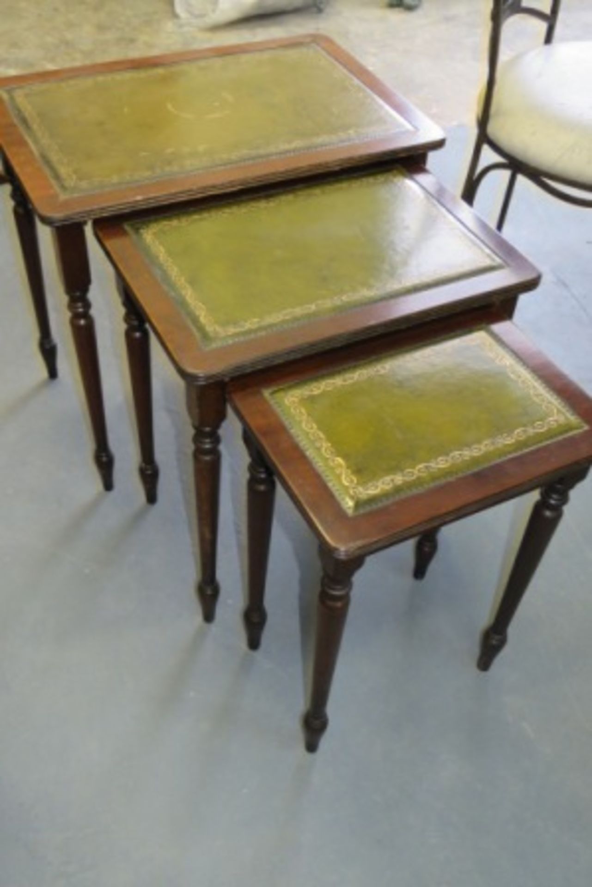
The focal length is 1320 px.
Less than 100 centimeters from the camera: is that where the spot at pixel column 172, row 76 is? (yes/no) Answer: no
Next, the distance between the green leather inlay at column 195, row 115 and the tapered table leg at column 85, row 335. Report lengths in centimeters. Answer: 31.7 centimeters
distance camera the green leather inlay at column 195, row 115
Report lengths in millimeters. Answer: 1698 millimeters
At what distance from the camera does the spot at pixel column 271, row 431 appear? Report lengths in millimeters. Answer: 1388 millimeters
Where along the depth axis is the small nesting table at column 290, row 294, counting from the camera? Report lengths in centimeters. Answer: 147.8 centimeters
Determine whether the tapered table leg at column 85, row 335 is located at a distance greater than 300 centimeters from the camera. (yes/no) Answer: no
